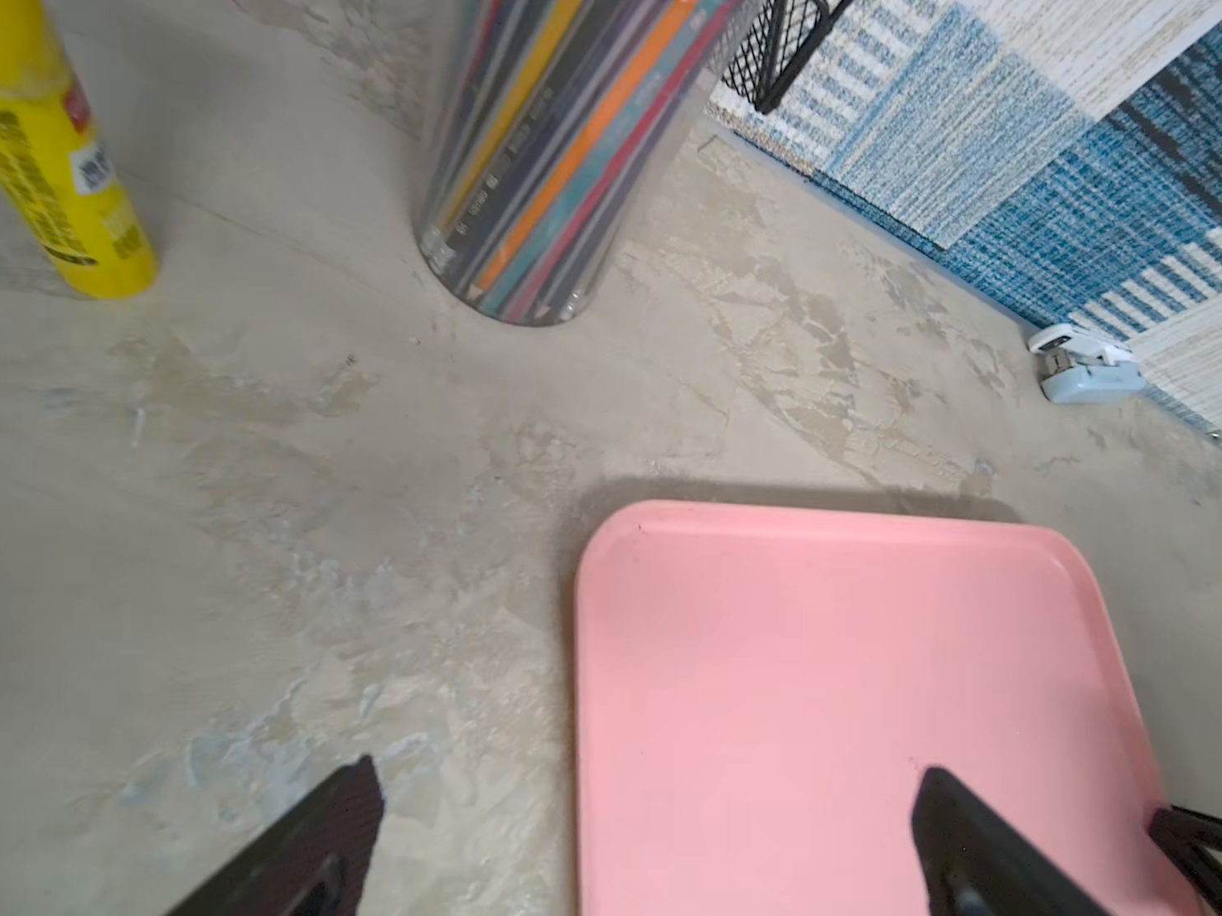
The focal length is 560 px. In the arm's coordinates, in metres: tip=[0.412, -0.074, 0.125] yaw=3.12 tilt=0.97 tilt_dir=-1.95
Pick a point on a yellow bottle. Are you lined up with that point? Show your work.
Yellow bottle: pixel (41, 147)
Where the gripper would land if it went straight down: (501, 772)
Error right in the image ≈ -0.134 m
Error up in the image ≈ 0.126 m
Image right, in the arm's axes = (cos(yaw), sin(yaw)) = (cos(3.12), sin(3.12)) = (-1.000, 0.022)
Image up, in the arm's axes = (-sin(yaw), cos(yaw)) = (-0.022, -1.000)
Move = error right · image right + error up · image up = -0.134 · (-1.000, 0.022) + 0.126 · (-0.022, -1.000) = (0.131, -0.129) m
New position = tip + move = (0.412, -0.074) + (0.131, -0.129) = (0.543, -0.203) m
Distance to move = √(0.131² + (-0.129)²) = 0.184 m
Lined up (within 0.02 m)? 0.184 ≥ 0.02, so no
